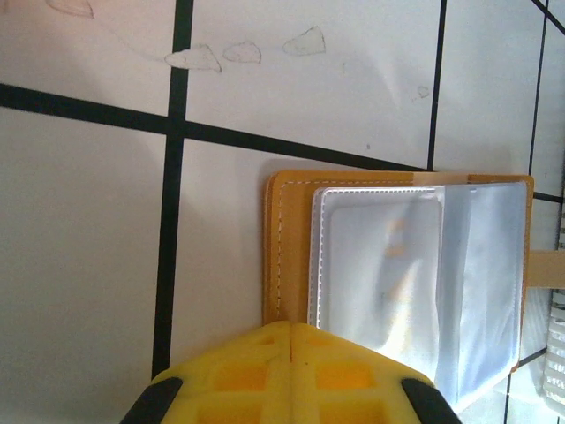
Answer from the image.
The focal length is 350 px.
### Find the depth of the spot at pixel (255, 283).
~9 centimetres

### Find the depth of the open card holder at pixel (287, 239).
~9 centimetres

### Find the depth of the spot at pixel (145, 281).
~7 centimetres

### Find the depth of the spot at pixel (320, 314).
~10 centimetres

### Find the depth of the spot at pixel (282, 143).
~9 centimetres

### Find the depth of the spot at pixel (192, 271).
~8 centimetres

